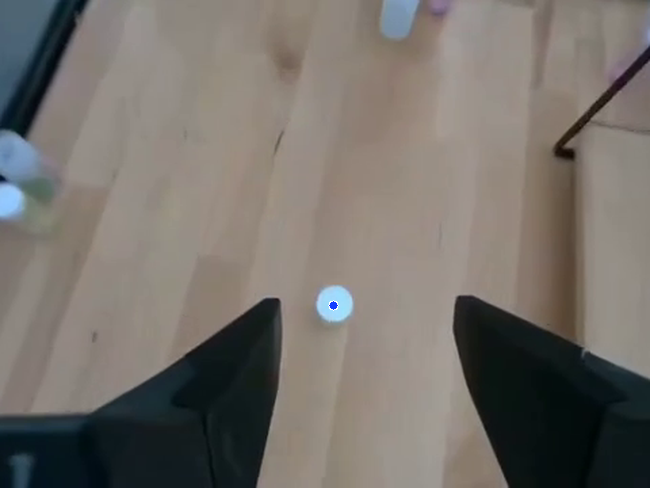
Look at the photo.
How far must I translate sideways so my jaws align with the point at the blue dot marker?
Seen from the wrist camera, the point at the blue dot marker is offset from the fingertips by 0.6 cm to the left.
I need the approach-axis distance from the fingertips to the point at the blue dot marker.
The gripper's remaining advance to be level with the point at the blue dot marker is 18.5 cm.
